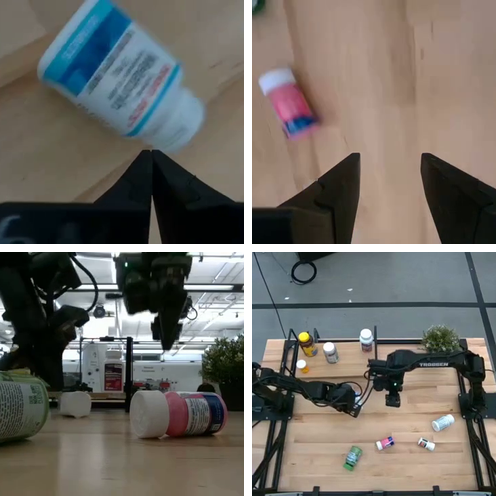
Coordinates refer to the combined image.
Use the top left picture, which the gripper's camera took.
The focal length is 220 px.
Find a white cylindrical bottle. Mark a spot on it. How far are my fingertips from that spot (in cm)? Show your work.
Where the fingertips would meet: pixel (153, 162), depth ≈ 11.0 cm
White cylindrical bottle: pixel (120, 85), depth ≈ 10.5 cm
Ahead = object depth − fingertip depth = 10.5 − 11.0 = -0.5 cm
Right of the fingertips ≈ -1.6 cm
Down from the fingertips ≈ -3.7 cm
Distance = √(ahead² + right² + down²) = √((-0.5)² + (-1.6)² + (-3.7)²) = 4.1 cm
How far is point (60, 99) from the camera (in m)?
0.13
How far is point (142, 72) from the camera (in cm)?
10.9
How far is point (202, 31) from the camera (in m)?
0.16
